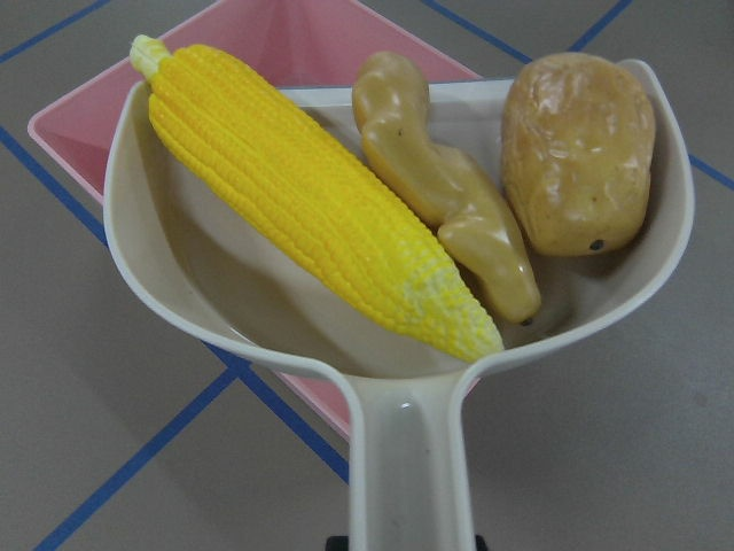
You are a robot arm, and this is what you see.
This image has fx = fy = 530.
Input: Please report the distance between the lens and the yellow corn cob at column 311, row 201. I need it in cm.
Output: 16.8 cm
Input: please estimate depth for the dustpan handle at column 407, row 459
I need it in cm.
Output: 12.6 cm
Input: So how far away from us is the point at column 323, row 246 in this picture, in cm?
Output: 16.7 cm
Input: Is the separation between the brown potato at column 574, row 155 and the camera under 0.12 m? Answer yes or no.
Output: no
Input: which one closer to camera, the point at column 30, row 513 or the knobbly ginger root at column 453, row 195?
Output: the knobbly ginger root at column 453, row 195
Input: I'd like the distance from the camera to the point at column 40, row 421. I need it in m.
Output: 0.362 m
